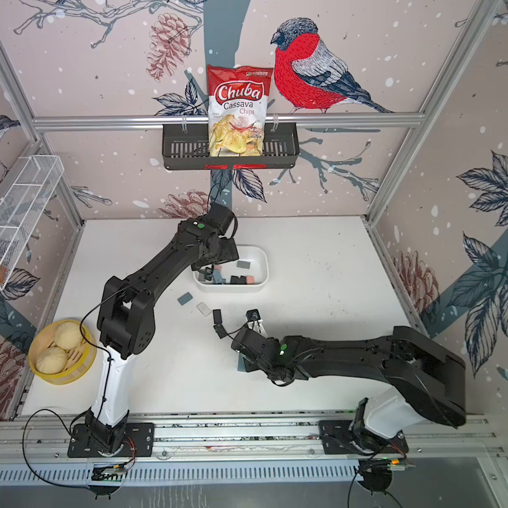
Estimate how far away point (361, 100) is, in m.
0.943
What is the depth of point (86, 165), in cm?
108.6
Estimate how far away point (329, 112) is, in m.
0.964
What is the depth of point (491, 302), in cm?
75.6
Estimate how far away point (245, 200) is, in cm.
122.9
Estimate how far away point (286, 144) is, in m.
0.962
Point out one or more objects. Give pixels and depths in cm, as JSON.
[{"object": "Chuba cassava chips bag", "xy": [238, 96], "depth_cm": 86.4}, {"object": "left black power cable", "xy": [25, 460], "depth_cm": 72.3}, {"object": "white eraser", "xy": [201, 306], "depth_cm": 97.8}, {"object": "blue eraser", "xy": [185, 297], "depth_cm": 99.9}]
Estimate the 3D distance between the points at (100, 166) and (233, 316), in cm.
69.5
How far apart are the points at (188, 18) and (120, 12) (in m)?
0.170
